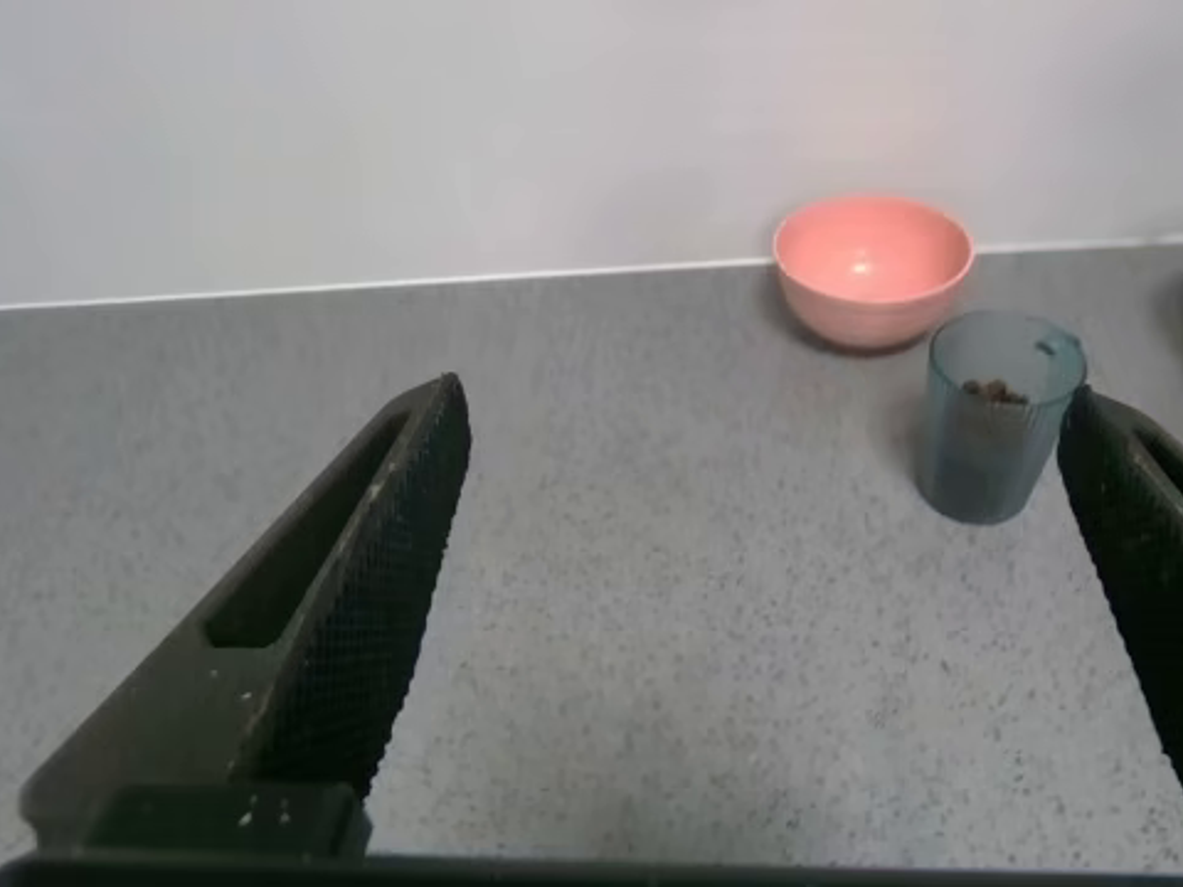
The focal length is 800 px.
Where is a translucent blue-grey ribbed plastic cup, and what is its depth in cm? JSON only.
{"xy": [989, 439], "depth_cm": 43.2}
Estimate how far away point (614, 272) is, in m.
0.71
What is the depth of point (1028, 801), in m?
0.37
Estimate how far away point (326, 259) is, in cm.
70.6
